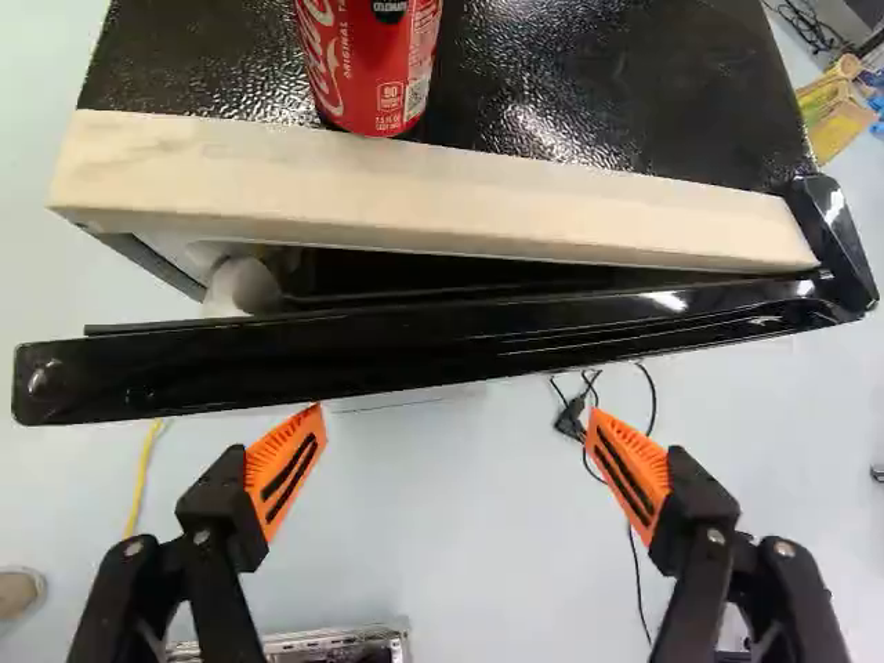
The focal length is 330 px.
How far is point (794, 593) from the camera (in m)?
0.086
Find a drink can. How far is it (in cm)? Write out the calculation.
Pixel: (361, 69)
Opposite edges: (307, 69), (431, 69)
Size in pixels = 431 - 307 = 124 px
Real size ≈ 5.9 cm
Depth = focal length * real size / size in pixels = 330 * 5.9 / 124 = 15.7 cm
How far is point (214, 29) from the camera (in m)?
0.180
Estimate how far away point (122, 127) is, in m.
0.150
